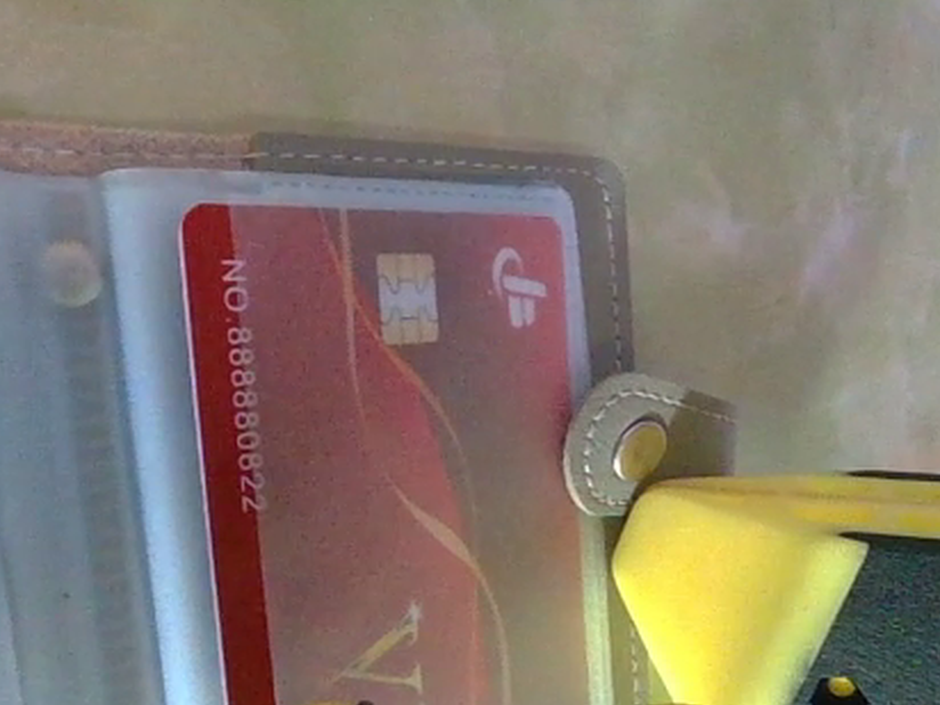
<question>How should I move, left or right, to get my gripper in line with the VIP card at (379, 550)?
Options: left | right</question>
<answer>left</answer>
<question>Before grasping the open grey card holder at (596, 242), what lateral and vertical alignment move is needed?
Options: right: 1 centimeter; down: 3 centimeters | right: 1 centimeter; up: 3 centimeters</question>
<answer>right: 1 centimeter; up: 3 centimeters</answer>
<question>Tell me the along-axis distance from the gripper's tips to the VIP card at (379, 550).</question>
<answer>2 centimeters</answer>
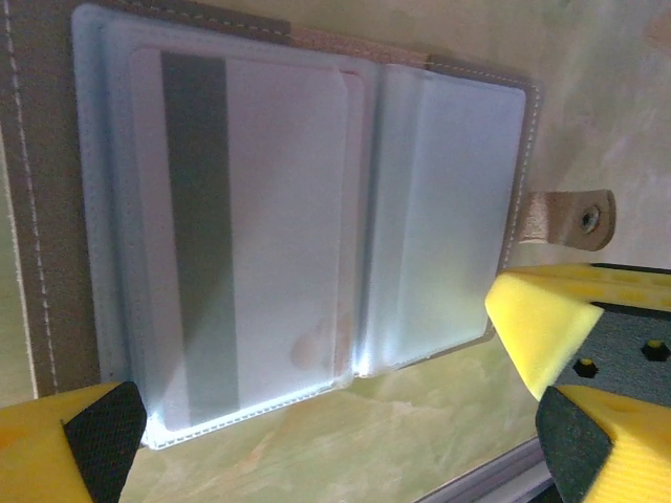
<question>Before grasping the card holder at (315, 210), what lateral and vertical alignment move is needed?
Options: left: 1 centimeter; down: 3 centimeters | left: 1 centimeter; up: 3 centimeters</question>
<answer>left: 1 centimeter; up: 3 centimeters</answer>
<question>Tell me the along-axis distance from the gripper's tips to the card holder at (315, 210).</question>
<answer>3 centimeters</answer>
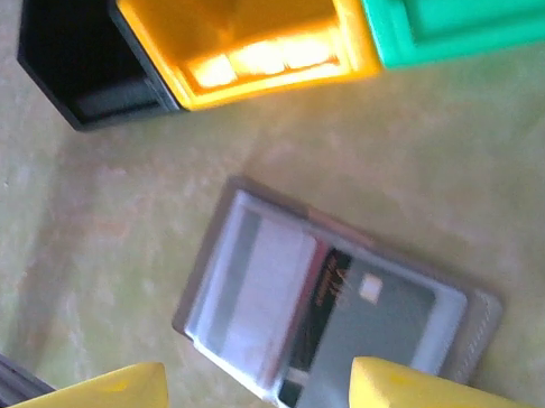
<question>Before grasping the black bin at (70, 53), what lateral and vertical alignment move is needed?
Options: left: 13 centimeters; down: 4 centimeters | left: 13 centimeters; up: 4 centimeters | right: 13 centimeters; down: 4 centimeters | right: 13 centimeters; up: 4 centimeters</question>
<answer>left: 13 centimeters; up: 4 centimeters</answer>
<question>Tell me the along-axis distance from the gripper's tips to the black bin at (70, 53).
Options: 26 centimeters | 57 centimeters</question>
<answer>26 centimeters</answer>
